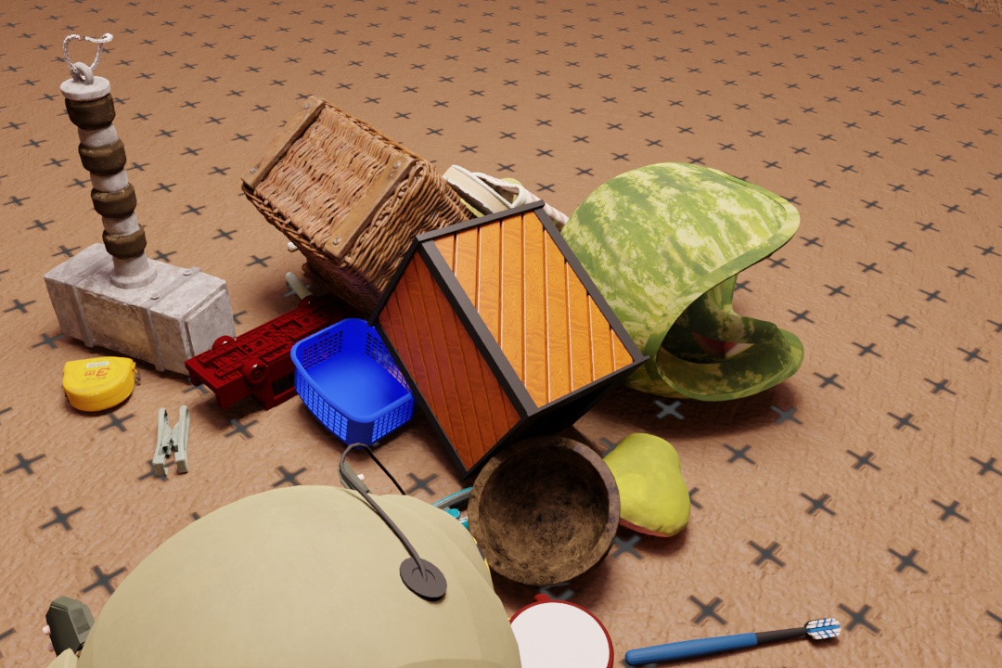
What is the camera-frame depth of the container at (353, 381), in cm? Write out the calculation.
Opposite edges: (321, 329), (382, 438)
Real size across the view ≈ 11.8 cm
Size in pixels = √((382 − 321)² + (438 − 329)²) = 125 px
Focal length ≈ 850 px
Depth = focal length × real size ÷ size in pixels = 850 × 11.8 ÷ 125 = 80.2 cm
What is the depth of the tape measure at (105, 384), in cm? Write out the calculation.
Opposite edges: (62, 384), (136, 384)
Real size across the view ≈ 7.2 cm
Size in pixels = 136 − 62 = 74 px
Depth = focal length × real size ÷ size in pixels = 850 × 7.2 ÷ 74 = 82.7 cm
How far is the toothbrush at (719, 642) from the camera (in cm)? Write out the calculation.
Opposite edges: (625, 657), (840, 626)
Real size across the view ≈ 16.2 cm
Size in pixels = √((840 − 625)² + (657 − 626)²) = 217 px
Depth = focal length × real size ÷ size in pixels = 850 × 16.2 ÷ 217 = 63.5 cm
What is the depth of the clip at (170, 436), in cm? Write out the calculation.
Opposite edges: (165, 408), (163, 477)
Real size across the view ≈ 6.3 cm
Size in pixels = √((165 − 163)² + (477 − 408)²) = 69 px
Depth = focal length × real size ÷ size in pixels = 850 × 6.3 ÷ 69 = 77.6 cm
